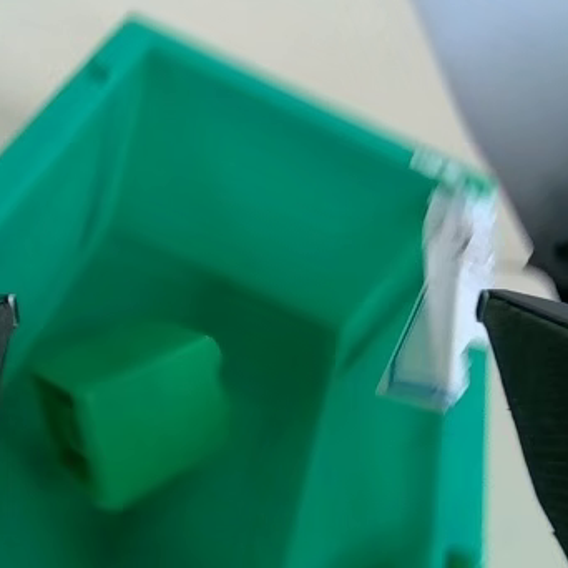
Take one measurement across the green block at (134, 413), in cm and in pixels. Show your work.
Actual size ≈ 5.0 cm
Edge pixels: (55, 439), (219, 386)
Size in the image = √((219 - 55)² + (439 - 386)²) = 172 px
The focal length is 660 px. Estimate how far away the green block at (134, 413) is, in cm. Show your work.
Distance = focal length × actual size / size in the image = 660 × 5.0 / 172 = 19.2 cm
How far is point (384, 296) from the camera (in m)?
0.233
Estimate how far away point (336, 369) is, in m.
0.245
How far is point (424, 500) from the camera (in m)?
0.148
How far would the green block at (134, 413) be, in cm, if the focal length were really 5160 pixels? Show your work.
Distance = focal length × actual size / size in the image = 5160 × 5.0 / 172 = 150.0 cm
